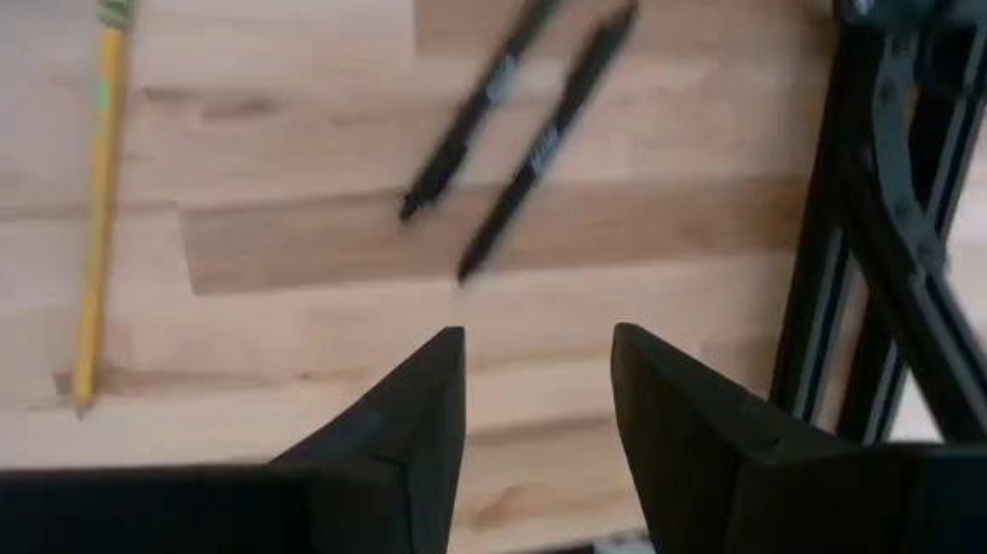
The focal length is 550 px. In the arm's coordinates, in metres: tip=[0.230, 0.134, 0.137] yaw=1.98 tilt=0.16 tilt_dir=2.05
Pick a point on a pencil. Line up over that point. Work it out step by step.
Pencil: pixel (100, 186)
Where the gripper would land: (456, 182)
Offset right in the picture ≈ -0.146 m
Offset up in the picture ≈ 0.005 m
Picture right, in the arm's axes = (cos(yaw), sin(yaw)) = (cos(1.98), sin(1.98)) = (-0.398, 0.917)
Picture up, in the arm's axes = (-sin(yaw), cos(yaw)) = (-0.917, -0.398)
Move = offset right × picture right + offset up × picture up = -0.146 × (-0.398, 0.917) + 0.005 × (-0.917, -0.398) = (0.054, -0.136) m
Goal = tip + move = (0.230, 0.134) + (0.054, -0.136) = (0.284, -0.002) m
Distance to move = √(0.054² + (-0.136)²) = 0.146 m
Lined up before the move (within 0.02 m)? 0.146 ≥ 0.02, so no
